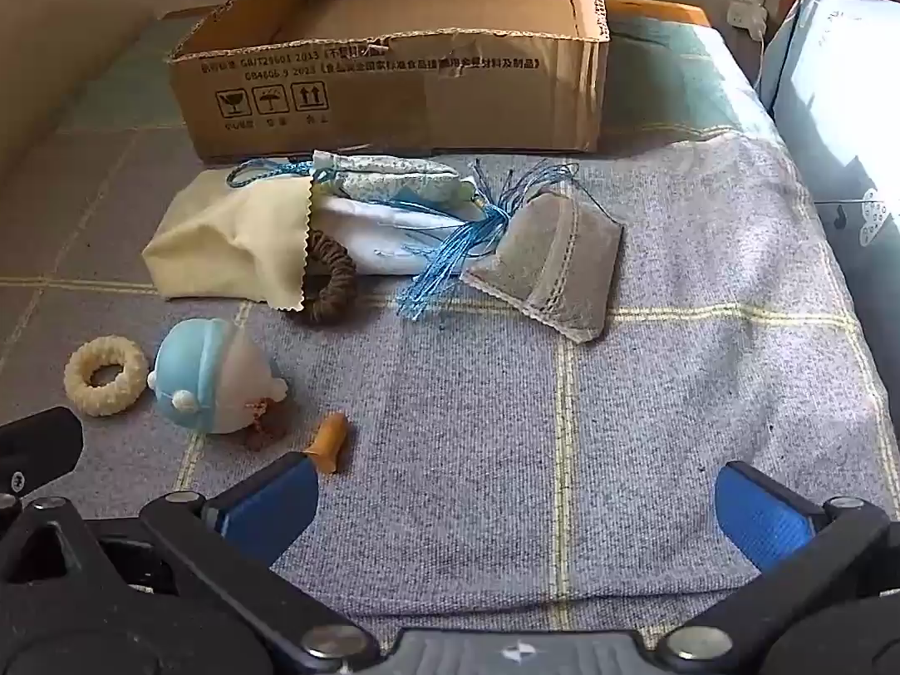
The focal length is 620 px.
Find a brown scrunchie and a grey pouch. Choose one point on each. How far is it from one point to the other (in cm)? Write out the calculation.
Brown scrunchie: pixel (329, 260), depth: about 26.4 cm
Grey pouch: pixel (550, 268), depth: about 26.8 cm
Difference in the image plane: about 9.7 cm
Depth difference = 26.8 - 26.4 = 0.4 cm
Distance = sqrt(difference in the image plane^2 + depth difference^2) = sqrt(9.7^2 + 0.4^2) = 9.7 cm
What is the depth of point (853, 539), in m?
0.080
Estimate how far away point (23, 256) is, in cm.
29.7
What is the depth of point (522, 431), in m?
0.241
